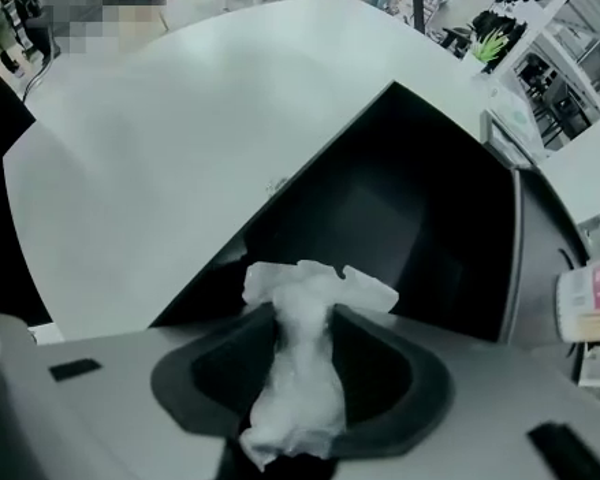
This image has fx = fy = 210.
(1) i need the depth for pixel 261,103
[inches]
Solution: The distance from the camera to pixel 261,103 is 6.4 inches.
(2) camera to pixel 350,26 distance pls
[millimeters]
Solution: From where the picture was taken, pixel 350,26 is about 254 millimeters away.
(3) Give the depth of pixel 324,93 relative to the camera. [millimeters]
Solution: The camera sees pixel 324,93 at a depth of 180 millimeters.
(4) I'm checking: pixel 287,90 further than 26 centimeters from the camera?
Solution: no
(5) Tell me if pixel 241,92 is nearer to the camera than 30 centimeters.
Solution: yes
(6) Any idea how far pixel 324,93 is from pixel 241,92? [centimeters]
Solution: The 3D distance between pixel 324,93 and pixel 241,92 comes to 8.6 centimeters.
